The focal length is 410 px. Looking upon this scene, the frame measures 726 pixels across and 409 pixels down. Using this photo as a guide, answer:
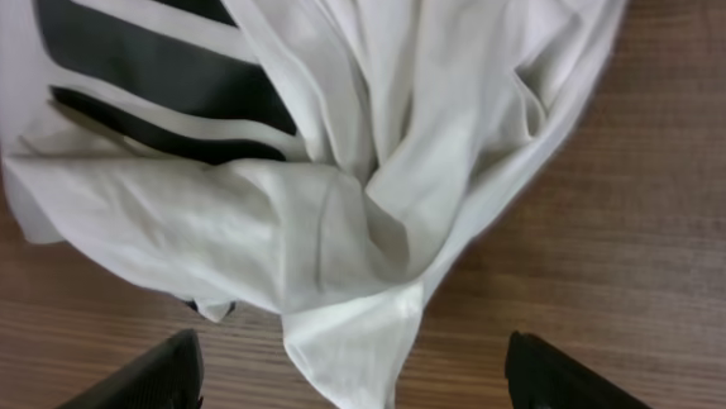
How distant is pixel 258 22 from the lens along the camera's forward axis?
151 mm

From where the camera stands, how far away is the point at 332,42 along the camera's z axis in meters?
0.153

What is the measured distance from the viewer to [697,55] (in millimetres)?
132

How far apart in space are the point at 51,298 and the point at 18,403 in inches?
4.74

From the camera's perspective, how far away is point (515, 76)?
0.471ft

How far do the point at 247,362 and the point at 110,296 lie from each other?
0.291ft

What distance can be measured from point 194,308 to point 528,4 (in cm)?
21.1

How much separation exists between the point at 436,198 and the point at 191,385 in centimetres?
9.9

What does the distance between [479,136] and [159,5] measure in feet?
0.450

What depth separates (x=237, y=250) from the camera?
6.14 inches

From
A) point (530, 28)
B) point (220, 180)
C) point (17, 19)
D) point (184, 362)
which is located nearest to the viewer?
point (184, 362)

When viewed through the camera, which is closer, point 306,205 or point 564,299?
point 306,205

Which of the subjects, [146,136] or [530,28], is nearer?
[530,28]

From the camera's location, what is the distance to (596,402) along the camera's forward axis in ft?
0.205

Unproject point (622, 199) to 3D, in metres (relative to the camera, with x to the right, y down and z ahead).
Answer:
(0.099, -0.002, 0.154)

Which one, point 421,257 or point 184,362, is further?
point 421,257

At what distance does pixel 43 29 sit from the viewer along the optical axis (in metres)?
0.181

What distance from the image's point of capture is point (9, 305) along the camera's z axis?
0.856 ft

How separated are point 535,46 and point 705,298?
12.1 centimetres

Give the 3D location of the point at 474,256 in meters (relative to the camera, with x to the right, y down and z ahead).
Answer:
(0.048, 0.022, 0.177)

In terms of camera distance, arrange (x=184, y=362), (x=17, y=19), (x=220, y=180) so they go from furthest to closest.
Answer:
(x=17, y=19), (x=220, y=180), (x=184, y=362)

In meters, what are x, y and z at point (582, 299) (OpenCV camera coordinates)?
(0.093, 0.040, 0.173)

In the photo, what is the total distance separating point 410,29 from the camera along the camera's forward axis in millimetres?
145
